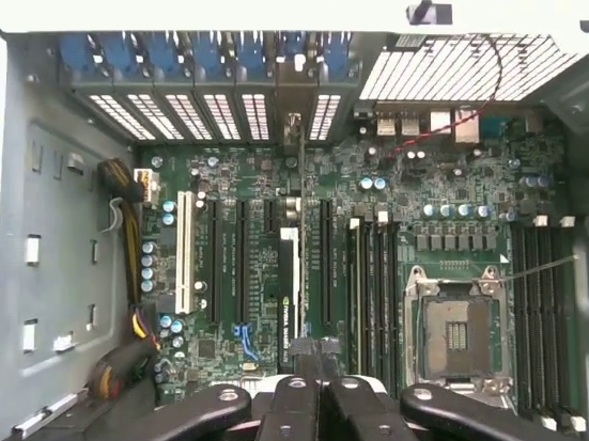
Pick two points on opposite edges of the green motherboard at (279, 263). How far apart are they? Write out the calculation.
Actual size ≈ 27.3 cm
Edges: (144, 265), (517, 260)
Size in pixels = √((517 − 144)² + (265 − 260)²) = 373 px
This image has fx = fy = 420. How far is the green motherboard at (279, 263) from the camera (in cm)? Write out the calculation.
Distance = focal length × actual size / size in pixels = 420 × 27.3 / 373 = 30.7 cm
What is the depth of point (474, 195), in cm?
31.6
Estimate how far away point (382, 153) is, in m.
0.315
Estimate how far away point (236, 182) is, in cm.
31.2
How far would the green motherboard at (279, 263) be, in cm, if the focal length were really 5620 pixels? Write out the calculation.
Distance = focal length × actual size / size in pixels = 5620 × 27.3 / 373 = 411.3 cm
